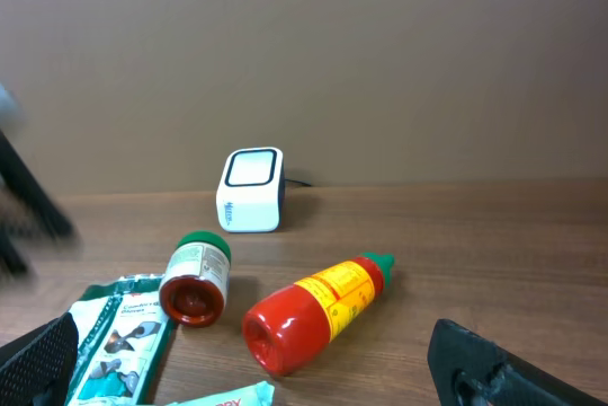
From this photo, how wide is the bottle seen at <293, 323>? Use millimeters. 50 mm
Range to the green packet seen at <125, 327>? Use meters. 0.357 m
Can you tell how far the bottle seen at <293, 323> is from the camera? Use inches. 10.9 in
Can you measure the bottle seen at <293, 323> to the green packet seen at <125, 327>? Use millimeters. 178 mm
